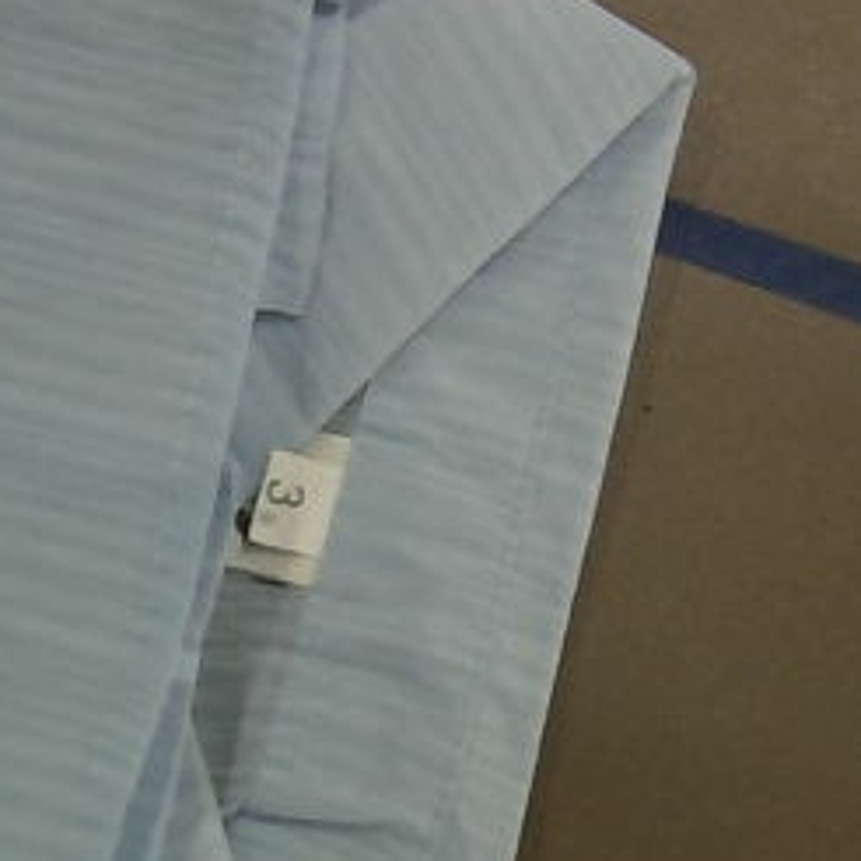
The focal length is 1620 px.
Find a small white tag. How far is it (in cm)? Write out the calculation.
Pixel: (288, 519)
Edges: (269, 579), (309, 445)
Apparent size = sqrt((309 - 269)^2 + (579 - 445)^2) = 140 px
Physical size ≈ 2.2 cm
Depth = focal length * physical size / apparent size = 1620 * 2.2 / 140 = 25.5 cm
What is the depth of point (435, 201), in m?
0.26
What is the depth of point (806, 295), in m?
0.27
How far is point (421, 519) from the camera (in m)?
0.26
